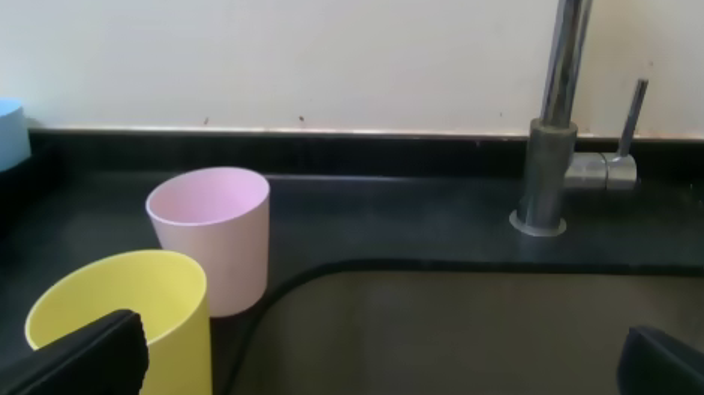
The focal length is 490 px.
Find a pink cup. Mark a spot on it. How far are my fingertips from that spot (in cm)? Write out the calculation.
Where the fingertips would meet: pixel (388, 327), depth ≈ 9.9 cm
Pink cup: pixel (207, 207), depth ≈ 35.4 cm
Ahead = object depth - fingertip depth = 35.4 - 9.9 = 25.5 cm
Right of the fingertips ≈ -13.0 cm
Down from the fingertips ≈ -0.9 cm
Total distance = sqrt(ahead^2 + right^2 + down^2) = sqrt(25.5^2 + (-13.0)^2 + (-0.9)^2) = 28.6 cm
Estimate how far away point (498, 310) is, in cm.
39.4
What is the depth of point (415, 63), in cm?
49.4
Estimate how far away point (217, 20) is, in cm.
48.0
